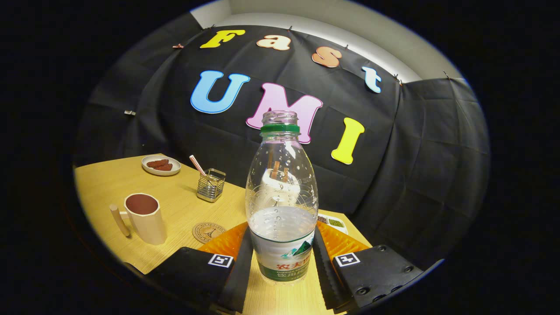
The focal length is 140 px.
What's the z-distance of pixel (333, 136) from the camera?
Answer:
0.739 metres
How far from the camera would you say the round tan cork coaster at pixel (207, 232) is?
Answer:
0.257 metres
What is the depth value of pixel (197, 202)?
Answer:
0.367 metres
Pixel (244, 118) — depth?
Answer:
0.686 metres
